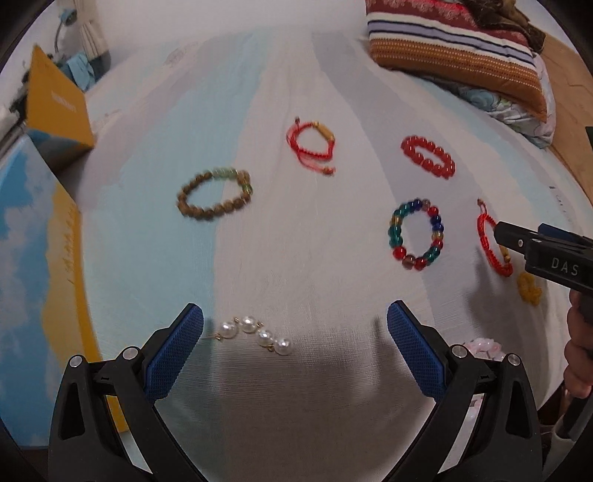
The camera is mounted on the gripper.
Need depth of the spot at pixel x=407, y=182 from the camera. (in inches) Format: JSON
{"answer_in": 7.9}
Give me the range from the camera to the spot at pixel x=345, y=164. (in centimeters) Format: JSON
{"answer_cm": 20.5}
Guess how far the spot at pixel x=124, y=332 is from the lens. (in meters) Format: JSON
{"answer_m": 0.118}
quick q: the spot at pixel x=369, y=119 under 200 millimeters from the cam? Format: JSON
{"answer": false}
